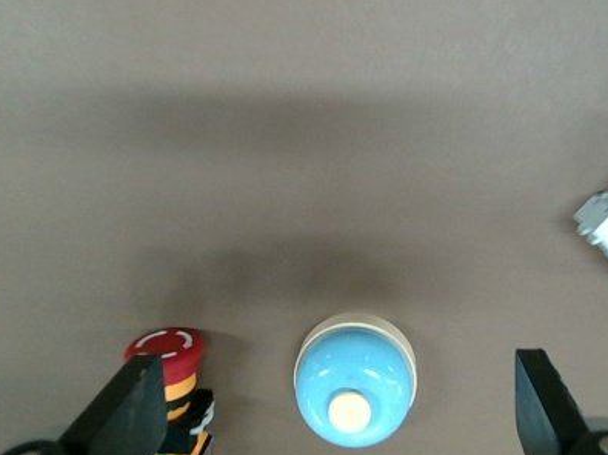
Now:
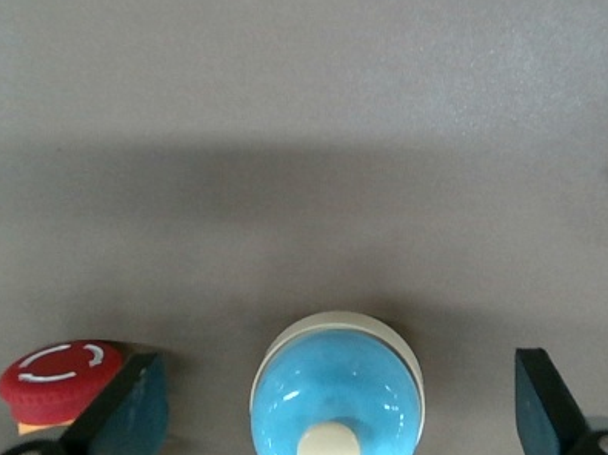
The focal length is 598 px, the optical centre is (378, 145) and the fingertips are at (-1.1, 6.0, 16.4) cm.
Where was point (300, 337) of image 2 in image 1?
[330, 332]
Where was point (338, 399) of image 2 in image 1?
[356, 376]
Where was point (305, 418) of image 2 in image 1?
[333, 388]
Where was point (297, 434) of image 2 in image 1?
[328, 398]
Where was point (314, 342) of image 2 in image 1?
[339, 335]
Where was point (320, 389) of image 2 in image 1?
[344, 369]
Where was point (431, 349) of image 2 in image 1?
[422, 340]
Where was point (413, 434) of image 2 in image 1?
[407, 399]
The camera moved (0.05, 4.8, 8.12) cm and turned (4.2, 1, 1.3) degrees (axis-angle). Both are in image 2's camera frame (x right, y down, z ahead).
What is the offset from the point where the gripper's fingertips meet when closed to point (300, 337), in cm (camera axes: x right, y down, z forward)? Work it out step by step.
Match in image 1: (330, 332)
Lens distortion: small
With the camera's turn undone = (330, 332) rotated by (-4.2, -1, -1.3) degrees = (323, 383)
Parallax in y = 383 - 337 = 46 px
Pixels from centre = 383 - 145 = 238 px
Depth = (focal length * move down - pixels from centre * move ahead) / parallax = (598 * 4.8 - 238 * 8.12) / 46 = (2870.4 - 1932.56) / 46 = 937.84 / 46 = 20.4 cm
Right of the camera = (x - centre x) * depth / focal length = (300 - 378) * 20.4 / 598 = -2.7 cm
Down from the camera = (y - centre y) * depth / focal length = (337 - 145) * 20.4 / 598 = 6.5 cm
Offset = (right, down, depth) - fingertips = (-2.7, 6.5, 20.4) - (-1.1, 6.0, 16.4) = (-1.6, 0.5, 4.0) cm
Between the fingers? no
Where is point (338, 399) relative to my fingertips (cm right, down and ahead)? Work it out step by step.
Match in image 1: (356, 376)
Lens distortion: small
With the camera's turn undone = (356, 376) rotated by (-4.2, -1, -1.3) degrees = (351, 429)
Parallax in y = 429 - 399 = 30 px
Pixels from centre = 429 - 145 = 284 px
Depth = (focal length * move down - pixels from centre * move ahead) / parallax = (598 * 4.8 - 284 * 8.12) / 30 = (2870.4 - 2306.08) / 30 = 564.32 / 30 = 18.8 cm
Right of the camera = (x - centre x) * depth / focal length = (338 - 378) * 18.8 / 598 = -1.3 cm
Down from the camera = (y - centre y) * depth / focal length = (399 - 145) * 18.8 / 598 = 8.0 cm
Offset = (right, down, depth) - fingertips = (-1.3, 8.0, 18.8) - (-1.1, 6.0, 16.4) = (-0.2, 2.0, 2.4) cm
Between the fingers? no
